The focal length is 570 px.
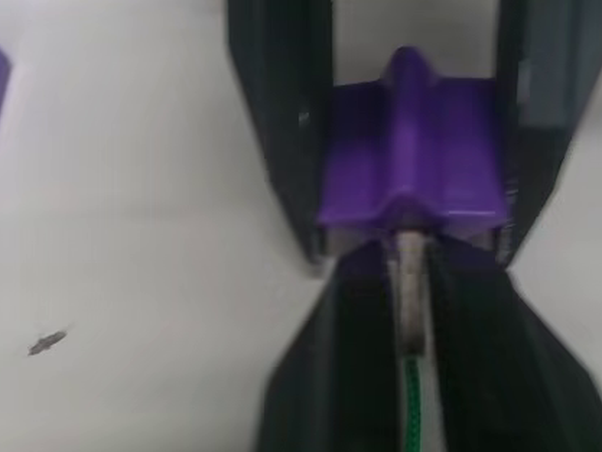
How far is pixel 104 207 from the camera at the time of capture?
13.1 cm

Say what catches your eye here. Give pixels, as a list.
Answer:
- thin green lace [410, 438]

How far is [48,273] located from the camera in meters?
0.13

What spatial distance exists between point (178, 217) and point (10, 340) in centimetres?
4.1

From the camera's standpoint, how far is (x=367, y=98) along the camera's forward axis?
10.6 centimetres

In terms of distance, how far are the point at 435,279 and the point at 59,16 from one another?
130 millimetres

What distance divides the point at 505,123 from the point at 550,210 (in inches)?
1.21

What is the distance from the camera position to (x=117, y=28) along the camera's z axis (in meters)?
0.15

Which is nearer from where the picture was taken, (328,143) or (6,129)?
(328,143)

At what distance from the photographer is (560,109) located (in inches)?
3.35

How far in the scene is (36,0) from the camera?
0.16 meters

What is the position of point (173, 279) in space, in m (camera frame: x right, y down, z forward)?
(-0.026, 0.011, 0.121)

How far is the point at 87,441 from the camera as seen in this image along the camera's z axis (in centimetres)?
11.1

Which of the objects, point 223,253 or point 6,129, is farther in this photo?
point 6,129

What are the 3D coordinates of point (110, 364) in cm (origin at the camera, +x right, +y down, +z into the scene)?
(-3.7, 2.7, 11.6)

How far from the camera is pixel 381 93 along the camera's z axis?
10.6 centimetres

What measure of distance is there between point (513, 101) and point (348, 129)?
0.03 metres

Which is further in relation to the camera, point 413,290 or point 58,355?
point 58,355
